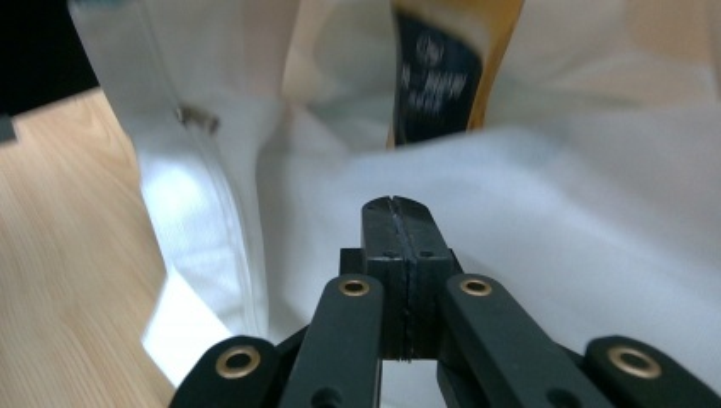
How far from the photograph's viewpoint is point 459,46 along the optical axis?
6.12 inches

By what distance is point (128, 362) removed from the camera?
0.541 ft

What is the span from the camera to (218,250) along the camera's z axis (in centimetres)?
17.2

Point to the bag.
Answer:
[551,221]

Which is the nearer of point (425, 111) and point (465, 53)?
point (465, 53)

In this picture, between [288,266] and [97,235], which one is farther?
[97,235]

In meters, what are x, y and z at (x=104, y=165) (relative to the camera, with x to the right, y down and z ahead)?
(-0.188, -0.028, 0.270)

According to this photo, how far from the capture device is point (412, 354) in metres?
0.082

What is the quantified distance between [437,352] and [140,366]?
0.486 ft

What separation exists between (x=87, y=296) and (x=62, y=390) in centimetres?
4.8

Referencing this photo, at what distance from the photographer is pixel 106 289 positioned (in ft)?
0.633

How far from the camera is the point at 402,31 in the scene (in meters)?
0.165

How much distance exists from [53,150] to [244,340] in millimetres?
322

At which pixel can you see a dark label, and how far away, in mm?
(434, 80), 169 mm

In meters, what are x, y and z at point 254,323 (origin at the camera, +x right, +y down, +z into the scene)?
(-0.047, 0.054, 0.166)

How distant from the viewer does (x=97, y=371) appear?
0.163 meters

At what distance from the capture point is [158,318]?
0.177 m

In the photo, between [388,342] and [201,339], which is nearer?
[388,342]

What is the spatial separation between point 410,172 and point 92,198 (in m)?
0.212
